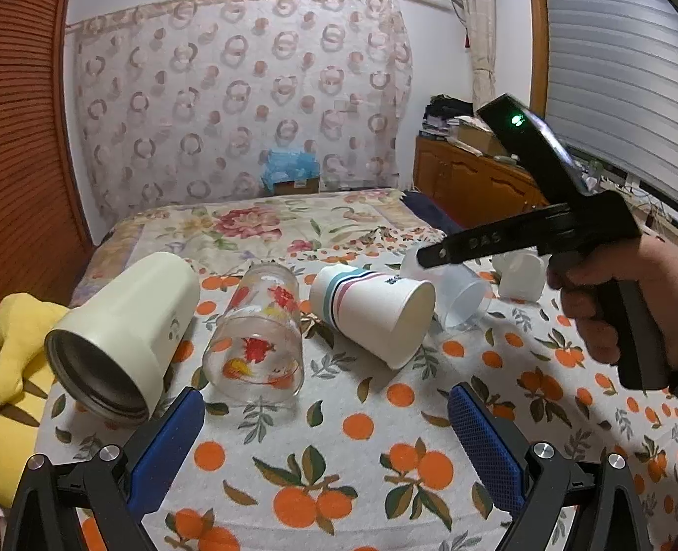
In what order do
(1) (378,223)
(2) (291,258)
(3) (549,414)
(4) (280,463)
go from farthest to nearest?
(1) (378,223)
(2) (291,258)
(3) (549,414)
(4) (280,463)

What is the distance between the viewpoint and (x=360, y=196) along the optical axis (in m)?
1.462

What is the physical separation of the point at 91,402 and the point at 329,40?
221.3 cm

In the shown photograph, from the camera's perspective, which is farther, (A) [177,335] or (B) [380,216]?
(B) [380,216]

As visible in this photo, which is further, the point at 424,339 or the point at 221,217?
the point at 221,217

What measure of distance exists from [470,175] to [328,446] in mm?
1895

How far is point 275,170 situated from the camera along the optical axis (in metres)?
1.918

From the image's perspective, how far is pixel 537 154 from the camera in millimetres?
144

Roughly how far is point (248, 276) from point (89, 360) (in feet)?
0.494

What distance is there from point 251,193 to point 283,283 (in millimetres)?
1950

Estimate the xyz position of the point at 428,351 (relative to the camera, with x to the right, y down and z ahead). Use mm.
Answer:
(77, 63, 246)

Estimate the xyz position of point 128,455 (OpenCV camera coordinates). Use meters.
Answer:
(-0.059, 0.049, 0.058)

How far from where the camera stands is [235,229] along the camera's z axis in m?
1.091

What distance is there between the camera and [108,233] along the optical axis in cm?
102.7

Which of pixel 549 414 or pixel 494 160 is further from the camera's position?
pixel 494 160

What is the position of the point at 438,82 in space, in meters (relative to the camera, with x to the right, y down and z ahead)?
(0.789, -1.527, 1.946)

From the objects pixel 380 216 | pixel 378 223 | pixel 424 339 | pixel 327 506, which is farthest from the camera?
pixel 380 216

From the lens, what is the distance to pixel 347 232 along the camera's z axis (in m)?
1.073

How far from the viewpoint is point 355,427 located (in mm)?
183

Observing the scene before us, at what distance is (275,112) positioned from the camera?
1.782 meters

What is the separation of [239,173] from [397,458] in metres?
2.052

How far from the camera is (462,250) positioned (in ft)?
0.599

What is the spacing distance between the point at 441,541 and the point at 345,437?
94 millimetres
